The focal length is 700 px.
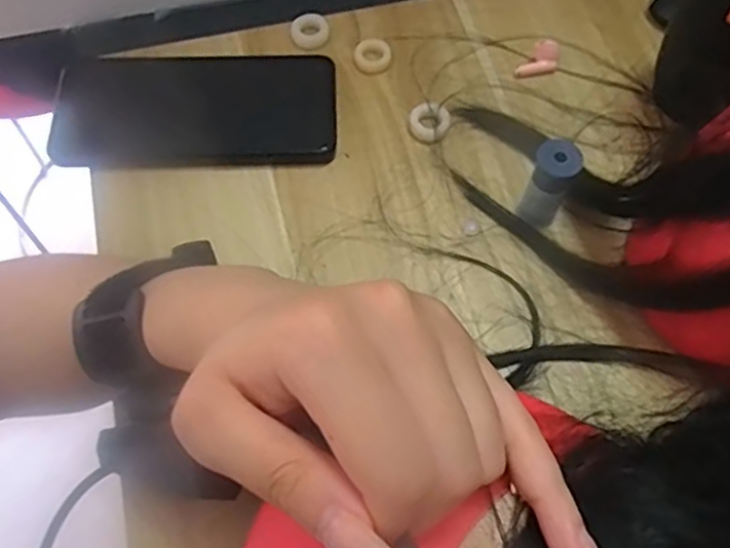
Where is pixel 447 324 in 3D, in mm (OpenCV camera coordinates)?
(23, 15, 199)

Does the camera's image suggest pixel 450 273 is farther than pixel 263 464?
Yes

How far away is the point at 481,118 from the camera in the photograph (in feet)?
1.338

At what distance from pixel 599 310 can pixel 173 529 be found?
0.228m

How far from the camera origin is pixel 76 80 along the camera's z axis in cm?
41.5

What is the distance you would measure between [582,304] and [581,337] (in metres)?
0.019

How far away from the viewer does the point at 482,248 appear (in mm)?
371

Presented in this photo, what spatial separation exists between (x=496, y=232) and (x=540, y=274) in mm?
33

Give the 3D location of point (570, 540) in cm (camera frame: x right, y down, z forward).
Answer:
(5.4, 7.0, 18.4)

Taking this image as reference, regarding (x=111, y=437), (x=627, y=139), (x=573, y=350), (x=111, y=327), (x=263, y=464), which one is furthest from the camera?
(x=627, y=139)

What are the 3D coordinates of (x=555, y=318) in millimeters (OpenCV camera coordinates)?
(96, 23, 353)

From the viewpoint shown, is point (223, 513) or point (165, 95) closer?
point (223, 513)

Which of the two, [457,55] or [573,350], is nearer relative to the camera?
[573,350]

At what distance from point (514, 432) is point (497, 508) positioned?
0.022 m

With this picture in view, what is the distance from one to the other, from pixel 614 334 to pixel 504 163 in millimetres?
113

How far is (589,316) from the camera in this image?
35.3 centimetres

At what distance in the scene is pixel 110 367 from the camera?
0.873 ft

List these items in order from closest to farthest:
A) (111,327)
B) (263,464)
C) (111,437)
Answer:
(263,464), (111,327), (111,437)

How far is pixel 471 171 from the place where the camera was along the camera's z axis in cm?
39.2

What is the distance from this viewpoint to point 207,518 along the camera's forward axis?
30.5cm

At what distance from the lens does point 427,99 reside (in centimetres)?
40.8

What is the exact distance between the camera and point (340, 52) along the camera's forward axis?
0.432m

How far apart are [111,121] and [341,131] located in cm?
13.6
